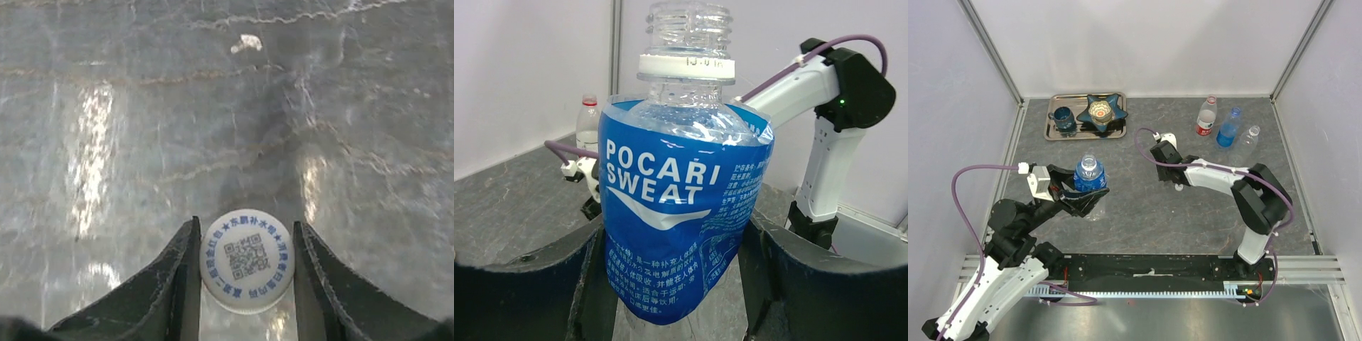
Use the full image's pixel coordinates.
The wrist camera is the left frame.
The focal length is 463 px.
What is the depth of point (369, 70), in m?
0.169
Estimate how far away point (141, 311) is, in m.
0.080
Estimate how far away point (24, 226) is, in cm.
17.5
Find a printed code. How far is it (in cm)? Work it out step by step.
Location: (248, 260)
Edges: (240, 239), (253, 274)
Span in the image = √((253 - 240)² + (274 - 239)²) = 37 px
Physical span ≈ 1.0 cm
Distance from the camera = focal length × physical span / span in the image = 463 × 1.0 / 37 = 12.5 cm
